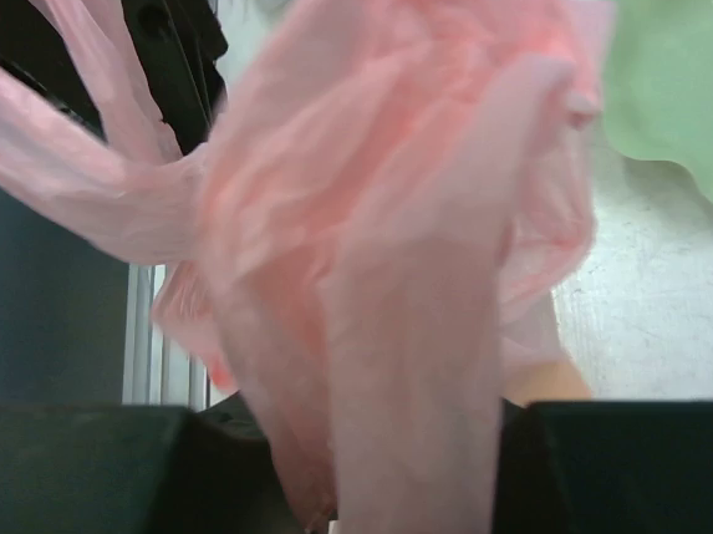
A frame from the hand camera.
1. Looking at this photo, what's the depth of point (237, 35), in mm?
Approx. 503 mm.
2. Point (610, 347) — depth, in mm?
Approx. 354 mm.
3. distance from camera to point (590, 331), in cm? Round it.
Approx. 36 cm.
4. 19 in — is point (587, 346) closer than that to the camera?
Yes.
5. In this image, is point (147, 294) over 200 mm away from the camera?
Yes.
